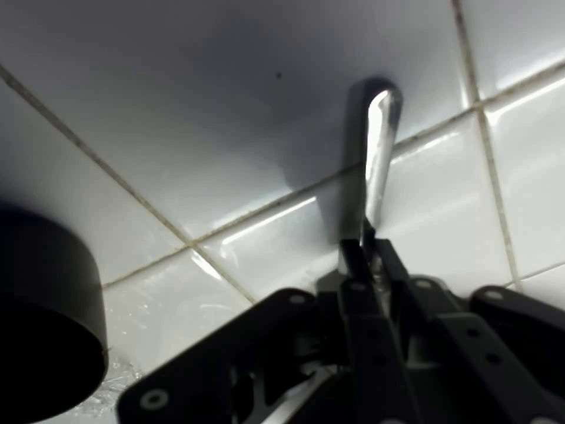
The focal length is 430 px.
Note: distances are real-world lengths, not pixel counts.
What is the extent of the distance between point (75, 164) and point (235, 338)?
0.07m

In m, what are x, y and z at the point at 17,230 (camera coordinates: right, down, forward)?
(-0.082, 0.006, 0.135)

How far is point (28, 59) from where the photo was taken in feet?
0.36

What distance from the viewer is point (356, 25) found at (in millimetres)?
112

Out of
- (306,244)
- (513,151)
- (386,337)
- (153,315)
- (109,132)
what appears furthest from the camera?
(153,315)

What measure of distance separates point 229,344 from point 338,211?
0.07 m

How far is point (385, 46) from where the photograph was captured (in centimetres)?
11.7

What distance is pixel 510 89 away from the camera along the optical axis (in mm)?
131

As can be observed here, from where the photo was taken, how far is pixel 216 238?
0.532 feet

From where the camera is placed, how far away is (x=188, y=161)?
136 millimetres

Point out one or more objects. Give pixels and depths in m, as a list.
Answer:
- silver spoon [379,144]: 0.138 m

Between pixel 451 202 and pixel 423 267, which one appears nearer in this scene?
pixel 451 202

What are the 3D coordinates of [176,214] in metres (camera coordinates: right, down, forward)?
(-0.037, 0.001, 0.151)

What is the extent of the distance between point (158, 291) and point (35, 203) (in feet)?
0.20

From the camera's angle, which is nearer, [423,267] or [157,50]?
[157,50]

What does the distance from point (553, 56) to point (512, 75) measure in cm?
1.2

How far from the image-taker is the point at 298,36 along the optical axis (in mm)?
112

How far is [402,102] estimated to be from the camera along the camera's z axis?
5.09 inches
